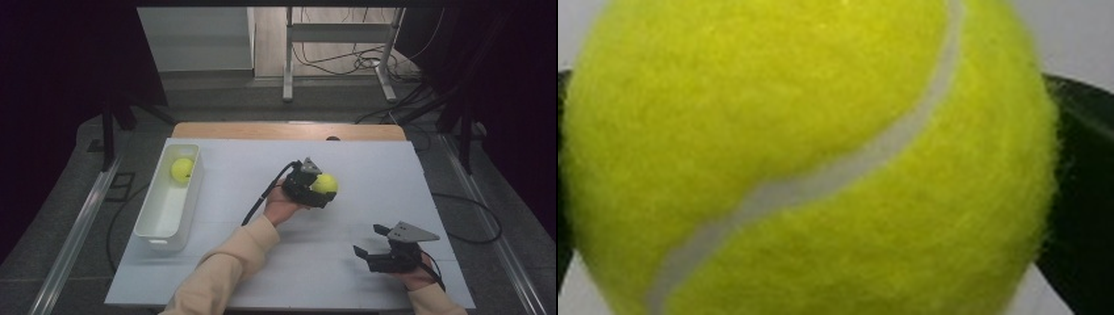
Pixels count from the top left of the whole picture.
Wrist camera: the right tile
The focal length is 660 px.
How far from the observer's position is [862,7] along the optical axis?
0.077m

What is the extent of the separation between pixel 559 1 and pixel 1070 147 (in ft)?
0.574

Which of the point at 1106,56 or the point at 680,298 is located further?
the point at 1106,56

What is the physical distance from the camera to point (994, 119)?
81 millimetres

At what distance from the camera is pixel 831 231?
0.074 meters

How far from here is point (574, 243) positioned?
0.099m

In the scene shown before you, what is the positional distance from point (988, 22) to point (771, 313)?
0.146 ft

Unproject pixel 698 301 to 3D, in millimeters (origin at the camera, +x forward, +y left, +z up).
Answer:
(78, 17, -18)

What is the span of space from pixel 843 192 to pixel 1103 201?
4.1 centimetres

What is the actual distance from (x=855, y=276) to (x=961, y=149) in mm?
19

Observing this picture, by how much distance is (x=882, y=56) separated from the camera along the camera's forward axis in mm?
76

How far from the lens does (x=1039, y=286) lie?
18.9cm

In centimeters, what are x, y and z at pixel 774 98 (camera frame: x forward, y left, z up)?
(7.3, 0.7, 0.7)

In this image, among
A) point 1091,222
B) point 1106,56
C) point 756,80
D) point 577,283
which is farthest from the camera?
point 1106,56

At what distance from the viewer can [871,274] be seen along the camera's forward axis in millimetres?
75

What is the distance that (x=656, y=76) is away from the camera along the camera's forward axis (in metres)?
0.077

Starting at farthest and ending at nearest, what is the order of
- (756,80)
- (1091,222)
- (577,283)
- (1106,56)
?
1. (1106,56)
2. (577,283)
3. (1091,222)
4. (756,80)

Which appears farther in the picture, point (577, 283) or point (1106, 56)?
point (1106, 56)

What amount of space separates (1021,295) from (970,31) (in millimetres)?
122

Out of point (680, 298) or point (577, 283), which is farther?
point (577, 283)

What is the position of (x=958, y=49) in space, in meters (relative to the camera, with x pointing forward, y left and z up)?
(0.080, -0.014, 0.013)

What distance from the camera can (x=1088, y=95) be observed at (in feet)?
0.347
